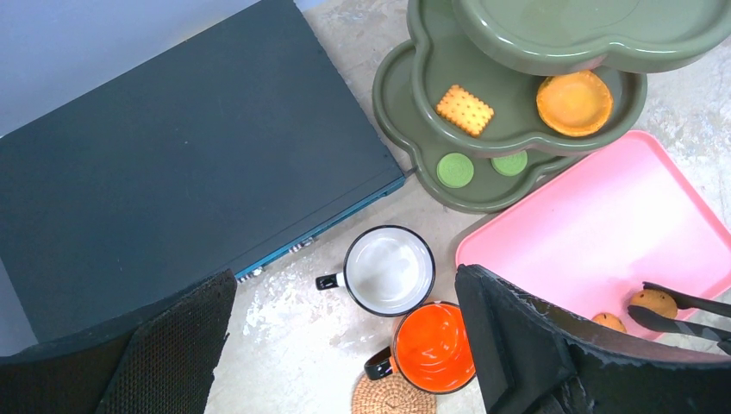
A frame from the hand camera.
<question>In photo terms, if a rope tied to the orange tart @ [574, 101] is pulled rightwards, does the orange tart move toward the centre or away from the centre?
(1) away from the centre
(2) toward the centre</question>
<answer>(1) away from the centre</answer>
<question>If the camera photo were rotated 180 degrees, which side of the small orange biscuit @ [465, 111] would the brown biscuit @ [653, 299] appear on: left or right?
(1) left
(2) right</question>
<answer>(1) left</answer>
<question>Hooking the orange tart and towing it leftward across the picture would take it which way, toward the centre or away from the centre?
(1) away from the centre
(2) toward the centre</question>
<answer>(2) toward the centre</answer>
<question>As a shutter curtain closes across the frame starting from the left, which is hidden last, the brown biscuit @ [653, 299] or the small orange biscuit @ [465, 111]?
(1) the small orange biscuit
(2) the brown biscuit</question>
<answer>(2) the brown biscuit</answer>
<question>For a loop over y counting down from height-1 in top-left-origin pixel coordinates, which is reached first, the orange tart or the brown biscuit @ [653, 299]?
(1) the orange tart
(2) the brown biscuit</question>
<answer>(2) the brown biscuit</answer>
